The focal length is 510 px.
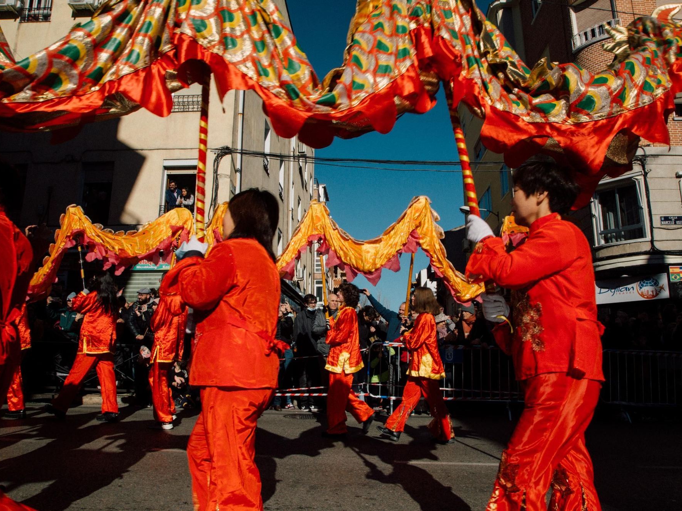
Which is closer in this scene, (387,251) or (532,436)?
(532,436)

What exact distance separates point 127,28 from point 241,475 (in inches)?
100

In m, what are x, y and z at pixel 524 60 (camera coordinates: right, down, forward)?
(8.26, -8.77, 22.59)

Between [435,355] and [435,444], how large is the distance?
3.60ft

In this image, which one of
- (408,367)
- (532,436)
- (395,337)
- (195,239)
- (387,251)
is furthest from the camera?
(395,337)

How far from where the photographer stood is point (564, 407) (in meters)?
2.29

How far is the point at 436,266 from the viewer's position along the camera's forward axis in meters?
8.56

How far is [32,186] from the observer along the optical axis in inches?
610

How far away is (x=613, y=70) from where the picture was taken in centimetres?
335

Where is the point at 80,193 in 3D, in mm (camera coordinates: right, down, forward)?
(-7804, -1855, 15414)

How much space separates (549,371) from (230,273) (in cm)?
159

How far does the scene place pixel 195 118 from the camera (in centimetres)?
1531

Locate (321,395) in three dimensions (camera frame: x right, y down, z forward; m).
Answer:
(-0.37, 2.68, 9.66)

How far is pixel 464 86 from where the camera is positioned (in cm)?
304

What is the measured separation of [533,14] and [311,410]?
19.9 metres

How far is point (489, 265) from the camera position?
238 centimetres

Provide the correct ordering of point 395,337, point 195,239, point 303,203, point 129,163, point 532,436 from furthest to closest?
point 303,203 > point 129,163 > point 395,337 > point 195,239 > point 532,436

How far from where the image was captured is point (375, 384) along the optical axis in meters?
9.70

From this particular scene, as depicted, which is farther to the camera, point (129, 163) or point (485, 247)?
point (129, 163)

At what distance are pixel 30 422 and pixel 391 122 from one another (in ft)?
21.8

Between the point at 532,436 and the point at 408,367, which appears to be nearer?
the point at 532,436

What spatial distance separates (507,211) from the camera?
76.7 feet

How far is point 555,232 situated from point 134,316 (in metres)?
8.94
